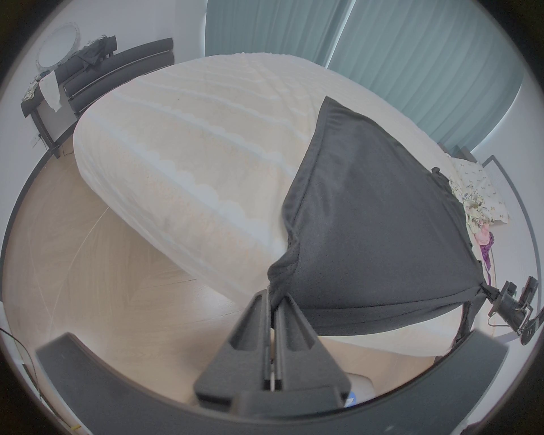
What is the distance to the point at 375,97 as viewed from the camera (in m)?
0.661

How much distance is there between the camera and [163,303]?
0.400 m

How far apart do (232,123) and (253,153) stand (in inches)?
2.66

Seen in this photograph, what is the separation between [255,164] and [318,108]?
24.2cm

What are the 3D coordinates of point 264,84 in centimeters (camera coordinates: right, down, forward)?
(-1.5, -30.7, 26.7)

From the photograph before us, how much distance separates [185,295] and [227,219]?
489mm

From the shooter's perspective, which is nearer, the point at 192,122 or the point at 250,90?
the point at 192,122

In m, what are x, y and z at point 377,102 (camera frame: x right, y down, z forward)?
(0.571, -0.620, 0.556)

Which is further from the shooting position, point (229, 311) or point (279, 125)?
point (229, 311)

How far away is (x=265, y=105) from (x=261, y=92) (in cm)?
6.9

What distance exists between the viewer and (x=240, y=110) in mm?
195

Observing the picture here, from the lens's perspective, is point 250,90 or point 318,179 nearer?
point 318,179

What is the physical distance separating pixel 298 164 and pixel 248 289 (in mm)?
143

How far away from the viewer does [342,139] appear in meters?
0.202

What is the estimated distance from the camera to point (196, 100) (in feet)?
0.630

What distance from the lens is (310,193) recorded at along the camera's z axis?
0.470ft

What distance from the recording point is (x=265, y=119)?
0.193m

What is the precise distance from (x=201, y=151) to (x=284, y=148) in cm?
9.6

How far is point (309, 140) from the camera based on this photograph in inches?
7.44

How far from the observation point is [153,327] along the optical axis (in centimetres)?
35.3

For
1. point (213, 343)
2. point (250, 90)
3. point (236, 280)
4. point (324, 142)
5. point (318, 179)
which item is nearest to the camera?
point (236, 280)

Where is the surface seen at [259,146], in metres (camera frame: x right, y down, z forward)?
(-0.013, -0.083, 0.162)

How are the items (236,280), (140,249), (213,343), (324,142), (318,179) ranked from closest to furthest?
(236,280) < (318,179) < (324,142) < (213,343) < (140,249)
